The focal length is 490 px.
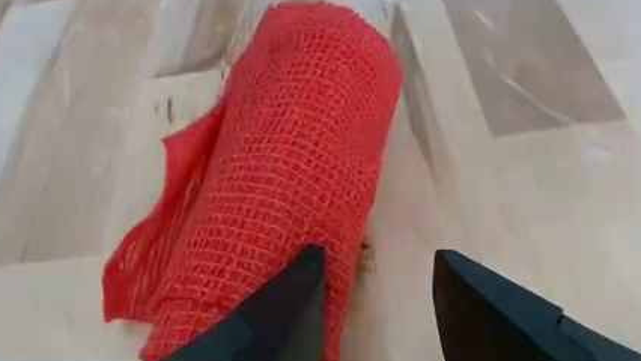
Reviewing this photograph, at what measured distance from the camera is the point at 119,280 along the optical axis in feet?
0.46

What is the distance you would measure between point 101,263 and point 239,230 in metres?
0.07

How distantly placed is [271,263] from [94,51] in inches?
6.70

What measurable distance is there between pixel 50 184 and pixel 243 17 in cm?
11.0

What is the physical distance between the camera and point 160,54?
0.22 m

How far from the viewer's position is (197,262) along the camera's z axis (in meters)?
0.11

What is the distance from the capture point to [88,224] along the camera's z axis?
169 mm

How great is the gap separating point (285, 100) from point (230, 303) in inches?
2.15

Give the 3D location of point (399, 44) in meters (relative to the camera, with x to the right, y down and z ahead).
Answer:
(0.032, -0.055, 0.198)

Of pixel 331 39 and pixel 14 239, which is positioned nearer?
pixel 331 39

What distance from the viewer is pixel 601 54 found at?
17.9 centimetres

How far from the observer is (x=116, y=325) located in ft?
0.48

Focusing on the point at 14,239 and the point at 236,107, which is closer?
the point at 236,107

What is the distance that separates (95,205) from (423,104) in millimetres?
124

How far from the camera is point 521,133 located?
164 millimetres

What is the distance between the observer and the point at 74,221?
0.17 m

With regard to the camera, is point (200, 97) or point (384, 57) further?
point (200, 97)

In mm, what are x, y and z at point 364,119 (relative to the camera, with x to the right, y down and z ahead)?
(12, -17, 138)

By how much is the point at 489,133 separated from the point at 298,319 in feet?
0.39

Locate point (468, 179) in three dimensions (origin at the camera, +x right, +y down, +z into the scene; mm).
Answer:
(48, 0, 157)

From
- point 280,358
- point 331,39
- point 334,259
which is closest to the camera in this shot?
point 280,358

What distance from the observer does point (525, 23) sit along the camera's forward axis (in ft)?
0.64

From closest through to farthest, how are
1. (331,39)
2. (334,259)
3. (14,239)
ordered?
(334,259), (331,39), (14,239)
